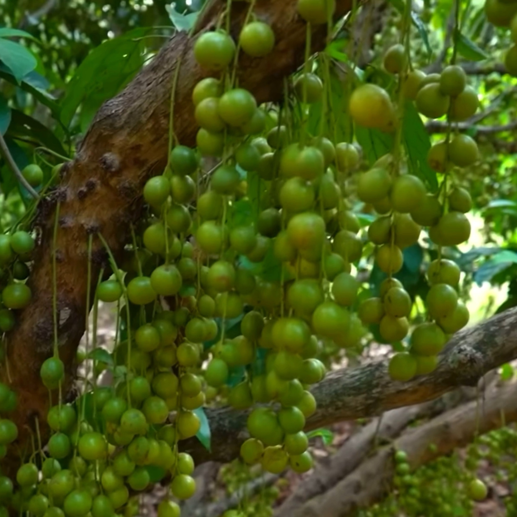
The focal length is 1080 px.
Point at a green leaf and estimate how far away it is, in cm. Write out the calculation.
Location: (103, 72)
Opposite edges: (59, 118), (148, 29)
Size in the image = √((148 - 59)² + (118 - 29)²) = 126 px
Physical size ≈ 10.6 cm
Distance = focal length × physical size / size in the image = 1080 × 10.6 / 126 = 90.9 cm
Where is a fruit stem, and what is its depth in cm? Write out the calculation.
Location: (56, 283)
Opposite edges: (54, 356), (56, 202)
Size in the image = √((56 - 54)² + (356 - 202)²) = 154 px
Physical size ≈ 11.4 cm
Distance = focal length × physical size / size in the image = 1080 × 11.4 / 154 = 79.9 cm
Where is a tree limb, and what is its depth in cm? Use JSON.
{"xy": [465, 354], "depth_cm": 102.0}
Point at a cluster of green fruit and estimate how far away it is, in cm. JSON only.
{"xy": [1, 292], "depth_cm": 81.6}
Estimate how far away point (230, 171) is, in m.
0.661
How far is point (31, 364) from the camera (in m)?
0.833
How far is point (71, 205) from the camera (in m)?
0.793
